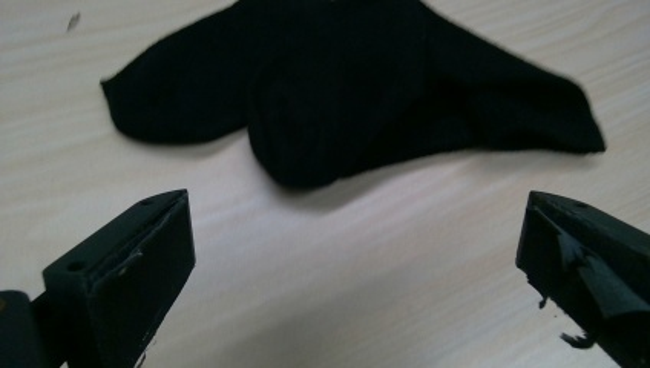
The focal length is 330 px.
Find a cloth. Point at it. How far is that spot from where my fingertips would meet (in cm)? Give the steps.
Where the fingertips would meet: pixel (353, 206), depth ≈ 11.4 cm
Cloth: pixel (345, 100), depth ≈ 17.6 cm
Forward = object depth - fingertip depth = 17.6 - 11.4 = 6.2 cm
Right of the fingertips ≈ 0.1 cm
Down from the fingertips ≈ -5.2 cm
Total distance = √(forward² + right² + down²) = √(6.2² + 0.1² + (-5.2)²) = 8.1 cm
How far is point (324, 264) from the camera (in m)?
0.143
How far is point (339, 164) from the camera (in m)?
0.157
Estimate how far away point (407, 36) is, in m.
0.200
